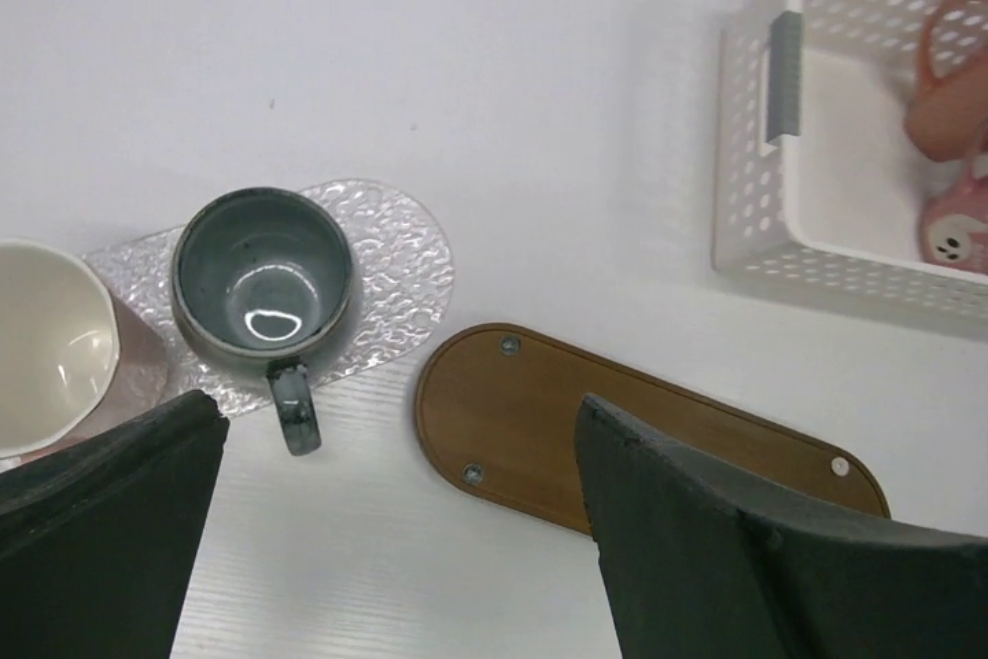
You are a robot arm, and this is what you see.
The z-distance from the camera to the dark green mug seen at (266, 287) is 13 inches.
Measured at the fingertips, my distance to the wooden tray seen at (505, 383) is 8 inches.
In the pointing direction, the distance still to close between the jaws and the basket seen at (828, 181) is 11 inches.
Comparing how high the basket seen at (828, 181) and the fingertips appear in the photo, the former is higher.
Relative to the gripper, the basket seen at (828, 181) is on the right.
